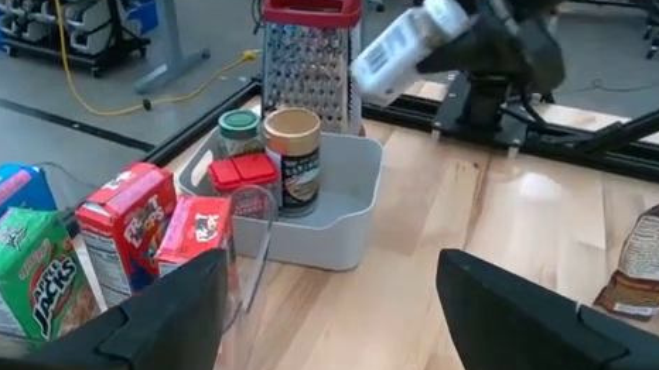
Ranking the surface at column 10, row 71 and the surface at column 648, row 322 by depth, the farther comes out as the surface at column 10, row 71.
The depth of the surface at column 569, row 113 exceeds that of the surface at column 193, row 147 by 123 mm.
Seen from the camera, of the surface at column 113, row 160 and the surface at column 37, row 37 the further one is the surface at column 37, row 37.
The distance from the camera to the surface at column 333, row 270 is 467 mm.
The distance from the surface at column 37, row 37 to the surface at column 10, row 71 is 302 mm.
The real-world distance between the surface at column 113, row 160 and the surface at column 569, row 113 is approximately 2050 mm.
